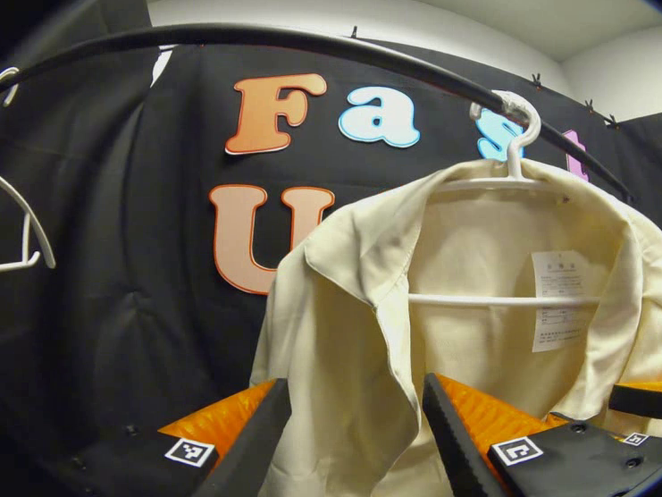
What depth does the camera see the spot at pixel (146, 242) at?
65 cm.

what depth is the black rail seen at (322, 46) at
13 cm.

Which object lies further away from the lens, the spot at pixel (236, 181) or the spot at pixel (505, 267)?
The spot at pixel (236, 181).

